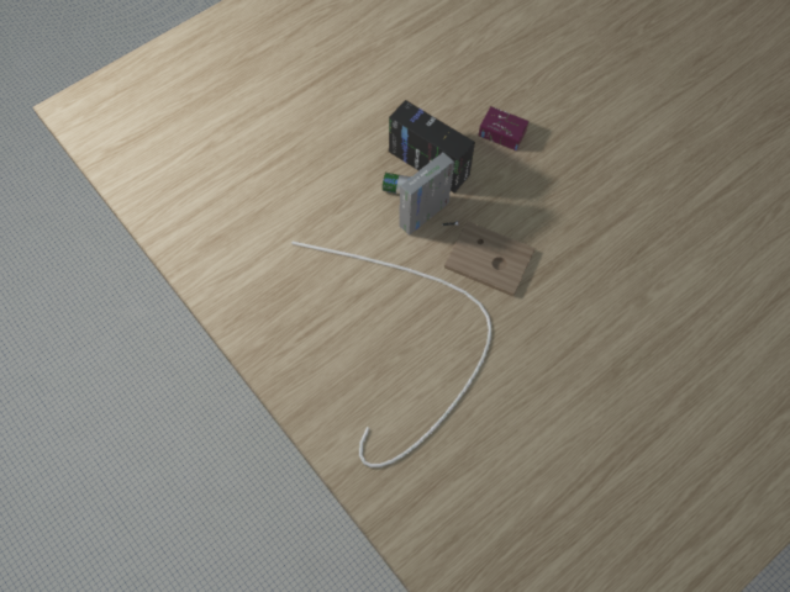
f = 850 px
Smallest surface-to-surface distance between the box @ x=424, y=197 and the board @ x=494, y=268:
1.5 inches
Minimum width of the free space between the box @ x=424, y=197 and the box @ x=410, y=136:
0.6 inches
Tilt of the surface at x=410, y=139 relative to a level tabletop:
90°
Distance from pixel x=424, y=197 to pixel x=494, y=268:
5.3 inches
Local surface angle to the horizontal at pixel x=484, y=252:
0°
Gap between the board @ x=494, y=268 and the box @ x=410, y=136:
2.0 inches
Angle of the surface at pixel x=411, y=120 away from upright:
90°
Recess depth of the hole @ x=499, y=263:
0.3 inches
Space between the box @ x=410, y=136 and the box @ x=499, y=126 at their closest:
2.5 inches
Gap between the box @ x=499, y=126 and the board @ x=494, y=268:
5.5 inches
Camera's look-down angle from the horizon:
64°
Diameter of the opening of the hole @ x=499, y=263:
0.8 inches
